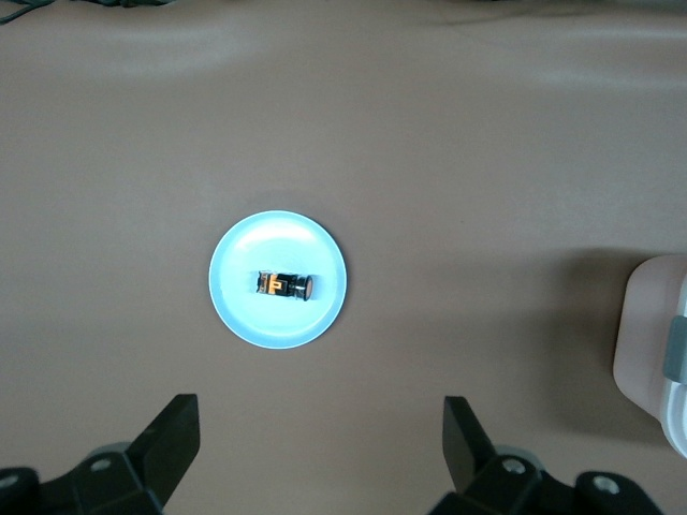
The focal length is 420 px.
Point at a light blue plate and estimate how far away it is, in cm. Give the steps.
Pixel: (242, 311)
Edges: (208, 280), (347, 280)
Size in the image = 347 - 208 = 139 px
Physical size ≈ 18.9 cm
Depth = focal length × physical size / size in the image = 420 × 18.9 / 139 = 57.1 cm
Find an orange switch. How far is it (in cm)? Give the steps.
Pixel: (284, 287)
Edges: (258, 280), (311, 289)
Size in the image = √((311 - 258)² + (289 - 280)²) = 54 px
Physical size ≈ 7.1 cm
Depth = focal length × physical size / size in the image = 420 × 7.1 / 54 = 55.2 cm
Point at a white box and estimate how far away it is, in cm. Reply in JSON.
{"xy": [648, 343], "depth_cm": 47.2}
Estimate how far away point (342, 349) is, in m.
0.576
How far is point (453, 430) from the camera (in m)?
0.136
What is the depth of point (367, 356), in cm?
57.5
